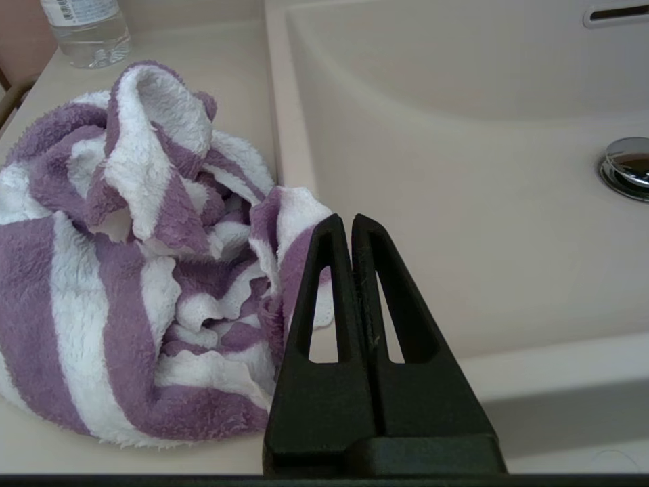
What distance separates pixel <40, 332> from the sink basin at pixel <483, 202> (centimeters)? 30.0
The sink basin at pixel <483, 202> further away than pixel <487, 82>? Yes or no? No
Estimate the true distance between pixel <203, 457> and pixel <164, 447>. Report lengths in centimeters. 1.6
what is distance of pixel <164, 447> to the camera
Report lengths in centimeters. 16.9
